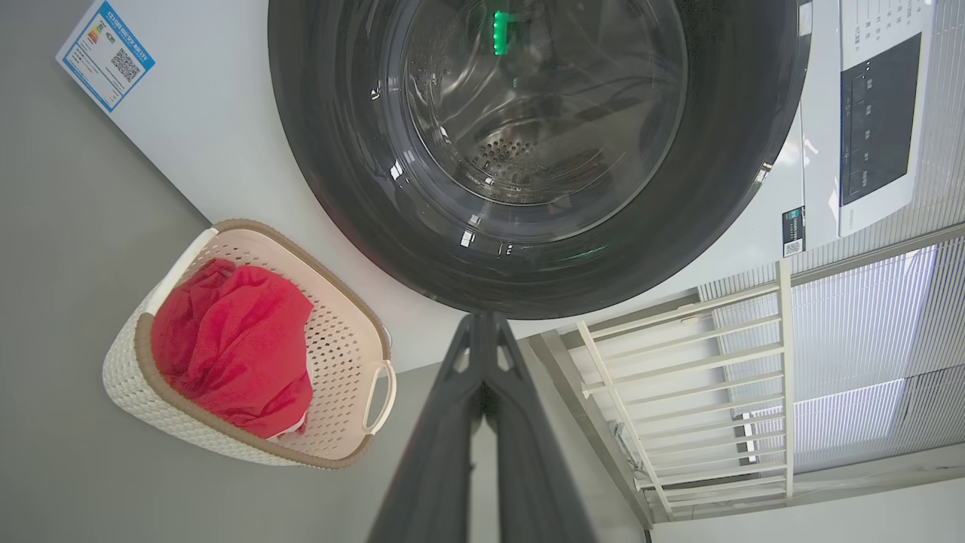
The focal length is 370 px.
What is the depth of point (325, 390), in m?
0.536
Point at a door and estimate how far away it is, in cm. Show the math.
Pixel: (340, 151)
Endpoints: (296, 159), (776, 159)
Size in pixels = 776 − 296 = 480 px
True size ≈ 47.7 cm
Depth = focal length × true size / size in pixels = 370 × 47.7 / 480 = 36.8 cm
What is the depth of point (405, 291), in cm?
52.9
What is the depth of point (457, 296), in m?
0.462
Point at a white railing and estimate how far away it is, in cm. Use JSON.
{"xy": [695, 363], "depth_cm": 164.9}
